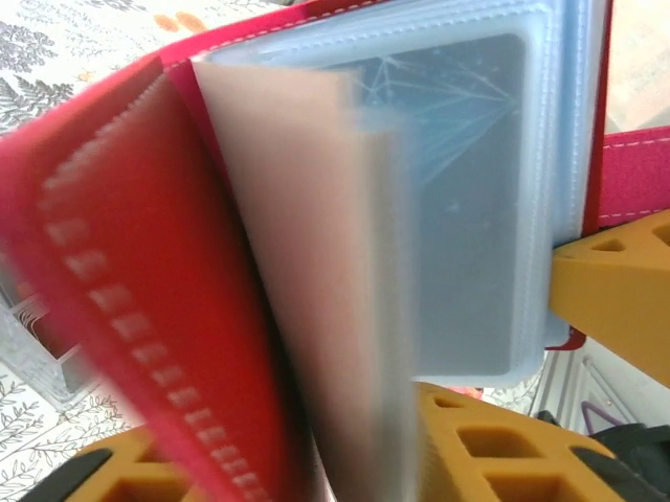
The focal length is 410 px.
Which is nearer to the camera, would you say: the spot at pixel (446, 302) or the spot at pixel (644, 420)?
=> The spot at pixel (446, 302).
Does the blue-grey credit card @ (461, 209) or the spot at pixel (69, 112) sit farther from the camera?
=> The blue-grey credit card @ (461, 209).
Length of the straight line joining the spot at pixel (503, 346) and the blue-grey credit card @ (461, 209)?
=> 1.6 in.
Need to know the nearer one: the spot at pixel (128, 461) or the spot at pixel (503, 346).
=> The spot at pixel (128, 461).
Does the spot at pixel (494, 329) appear deeper in the image than the spot at pixel (467, 151)?
=> Yes.
how far is the spot at pixel (644, 420) from the spot at pixel (446, 302) in real life
=> 32.7 in.
